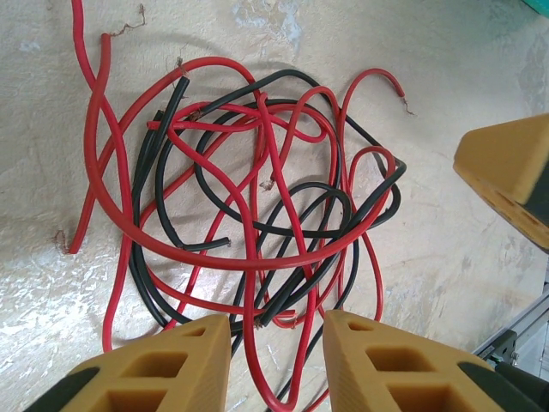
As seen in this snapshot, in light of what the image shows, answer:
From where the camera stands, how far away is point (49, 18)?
112mm

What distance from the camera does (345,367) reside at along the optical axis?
6.8cm

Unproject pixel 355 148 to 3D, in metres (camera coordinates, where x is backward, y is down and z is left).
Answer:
(-0.217, -0.036, -0.055)

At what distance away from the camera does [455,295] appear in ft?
1.141

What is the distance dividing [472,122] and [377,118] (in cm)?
14.7

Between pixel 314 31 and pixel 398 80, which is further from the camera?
pixel 398 80

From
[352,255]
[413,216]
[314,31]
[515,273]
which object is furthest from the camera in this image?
[515,273]

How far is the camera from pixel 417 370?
67 mm

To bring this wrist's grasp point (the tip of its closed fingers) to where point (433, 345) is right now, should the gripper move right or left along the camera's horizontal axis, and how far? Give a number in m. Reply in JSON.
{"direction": "right", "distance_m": 0.033}

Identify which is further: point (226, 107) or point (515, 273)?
point (515, 273)

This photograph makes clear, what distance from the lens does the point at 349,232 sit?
12.8cm

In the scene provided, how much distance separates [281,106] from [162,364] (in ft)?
0.433

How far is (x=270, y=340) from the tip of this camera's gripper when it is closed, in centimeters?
11.3

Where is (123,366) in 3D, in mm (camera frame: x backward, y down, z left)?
(-64, 31, 29)

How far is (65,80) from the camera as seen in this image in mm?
117

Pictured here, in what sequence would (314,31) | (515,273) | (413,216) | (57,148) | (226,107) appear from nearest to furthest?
1. (57,148)
2. (226,107)
3. (314,31)
4. (413,216)
5. (515,273)

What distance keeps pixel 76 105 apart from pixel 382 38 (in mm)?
187

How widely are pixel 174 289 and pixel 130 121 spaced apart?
7.3 cm

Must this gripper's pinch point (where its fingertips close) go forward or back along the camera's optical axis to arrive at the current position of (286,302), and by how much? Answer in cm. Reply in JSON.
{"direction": "forward", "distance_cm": 3.2}

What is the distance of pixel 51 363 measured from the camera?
0.421ft

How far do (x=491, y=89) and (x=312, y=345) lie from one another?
301 millimetres

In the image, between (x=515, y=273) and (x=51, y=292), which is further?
(x=515, y=273)

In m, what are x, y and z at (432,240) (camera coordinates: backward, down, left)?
(-0.299, 0.033, -0.146)

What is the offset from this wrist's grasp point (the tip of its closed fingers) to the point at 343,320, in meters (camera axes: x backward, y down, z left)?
(0.011, -0.005, -0.017)

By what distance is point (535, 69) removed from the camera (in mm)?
390

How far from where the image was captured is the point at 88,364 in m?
0.066

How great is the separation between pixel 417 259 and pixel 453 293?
96 millimetres
